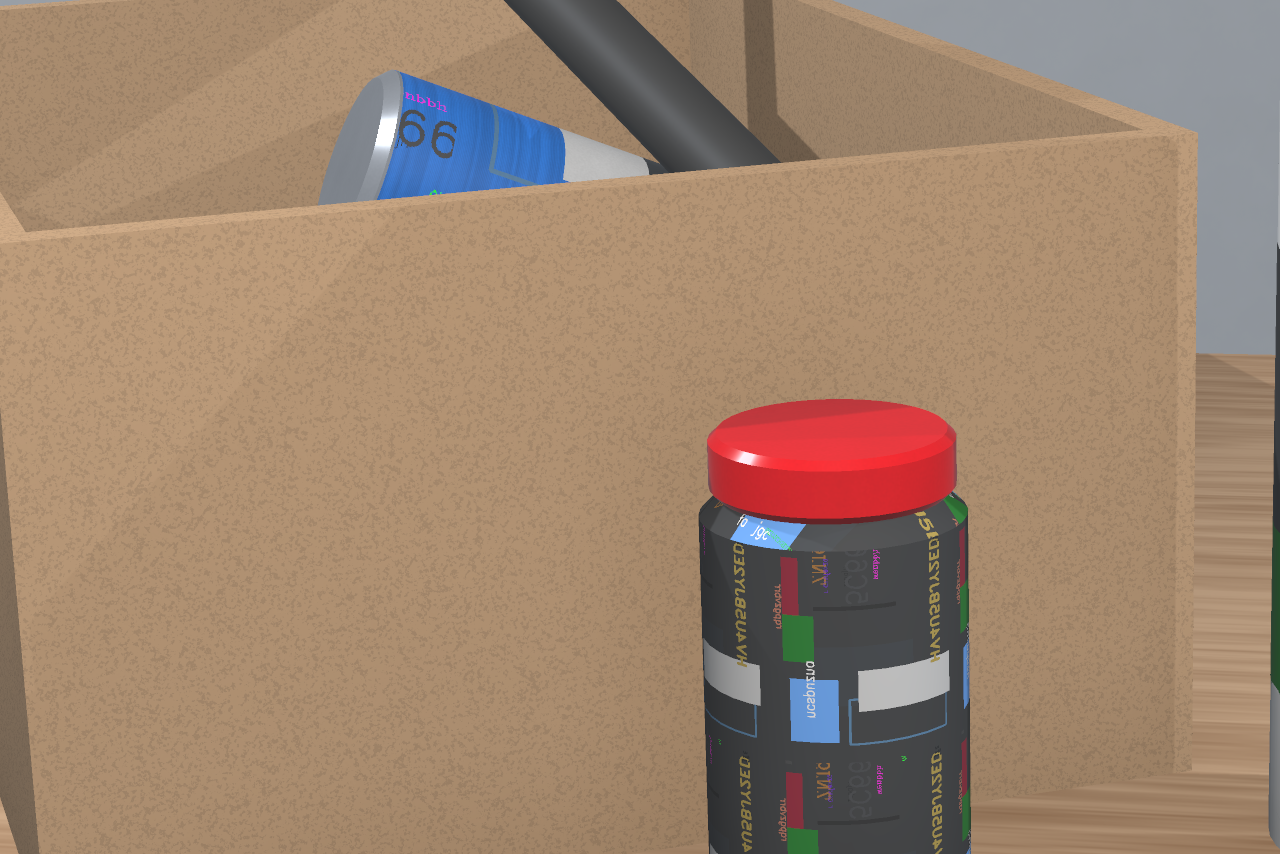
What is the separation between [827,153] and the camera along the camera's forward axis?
1.07 m

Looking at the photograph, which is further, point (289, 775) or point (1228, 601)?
point (1228, 601)

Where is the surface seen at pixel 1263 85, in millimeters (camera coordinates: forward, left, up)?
(3502, -651, 357)

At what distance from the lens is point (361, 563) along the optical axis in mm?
801

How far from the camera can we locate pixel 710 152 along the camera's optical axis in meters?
0.93

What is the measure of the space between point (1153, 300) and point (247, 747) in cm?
25.2

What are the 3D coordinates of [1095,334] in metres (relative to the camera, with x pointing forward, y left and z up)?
(0.843, -0.115, 0.023)

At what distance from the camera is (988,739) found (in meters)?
0.86

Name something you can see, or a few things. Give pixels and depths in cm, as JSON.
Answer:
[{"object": "jar", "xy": [835, 632], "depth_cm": 75.8}]

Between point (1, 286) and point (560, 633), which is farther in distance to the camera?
point (560, 633)

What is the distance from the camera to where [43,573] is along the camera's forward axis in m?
0.78

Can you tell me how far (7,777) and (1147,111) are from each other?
2751 mm

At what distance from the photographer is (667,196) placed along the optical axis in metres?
0.80

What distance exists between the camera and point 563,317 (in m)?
0.80

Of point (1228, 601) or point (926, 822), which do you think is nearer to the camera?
point (926, 822)

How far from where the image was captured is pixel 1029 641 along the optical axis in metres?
0.86

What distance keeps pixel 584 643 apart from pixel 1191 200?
0.619 ft

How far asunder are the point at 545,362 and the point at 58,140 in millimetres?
396
